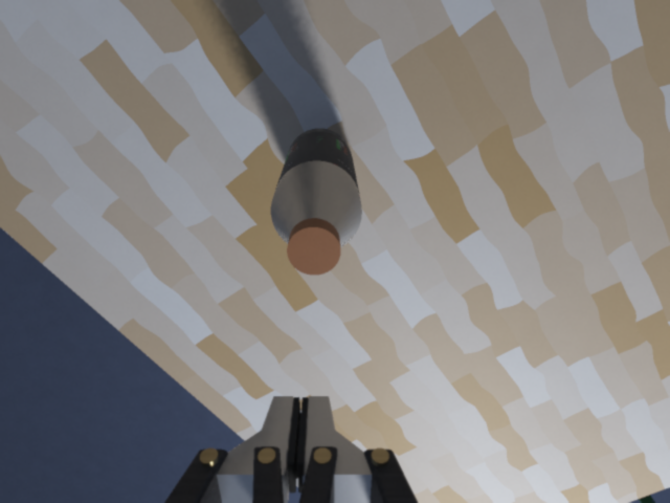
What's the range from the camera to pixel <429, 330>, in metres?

0.501

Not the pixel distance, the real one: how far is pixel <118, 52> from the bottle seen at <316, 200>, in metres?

0.244

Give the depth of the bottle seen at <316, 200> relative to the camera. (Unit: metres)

0.259

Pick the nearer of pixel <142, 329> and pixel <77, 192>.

pixel <77, 192>

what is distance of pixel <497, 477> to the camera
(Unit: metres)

0.621

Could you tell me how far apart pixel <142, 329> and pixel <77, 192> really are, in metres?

0.168

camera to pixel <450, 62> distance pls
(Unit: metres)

0.371

